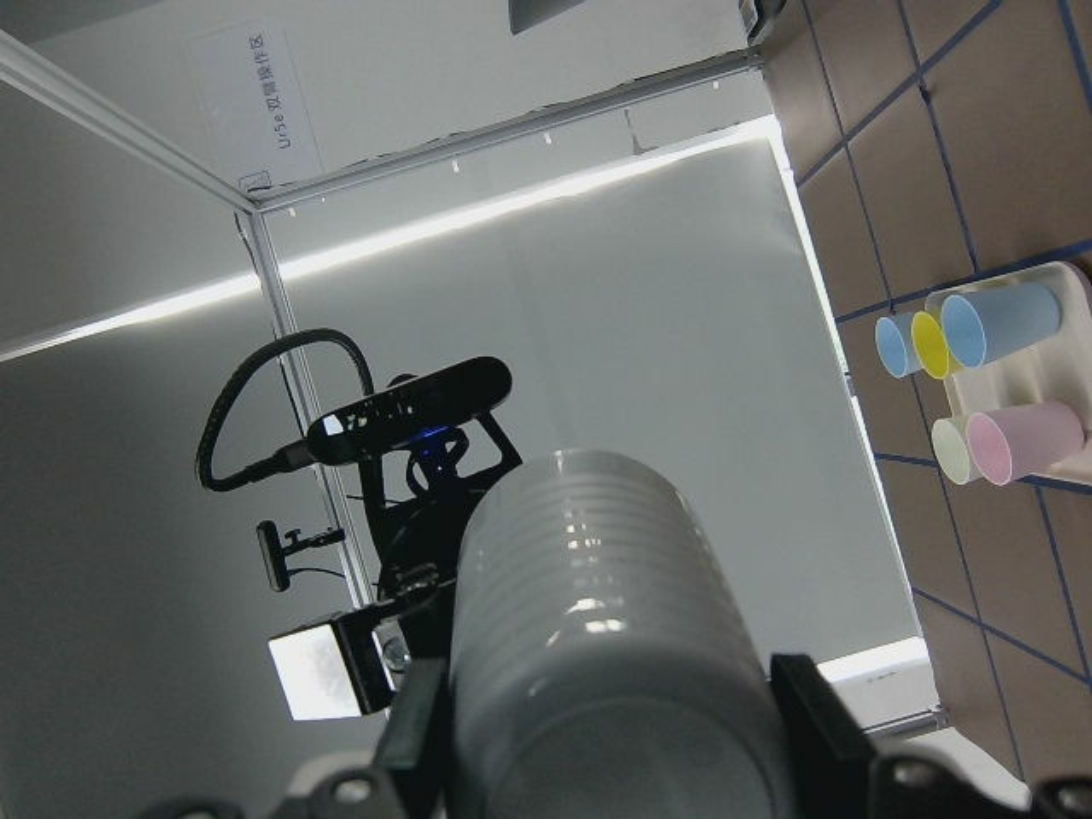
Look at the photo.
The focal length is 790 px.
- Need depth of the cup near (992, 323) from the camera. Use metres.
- The cup near (992, 323) sits about 0.750 metres away.
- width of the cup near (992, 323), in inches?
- Approximately 2.6 inches.
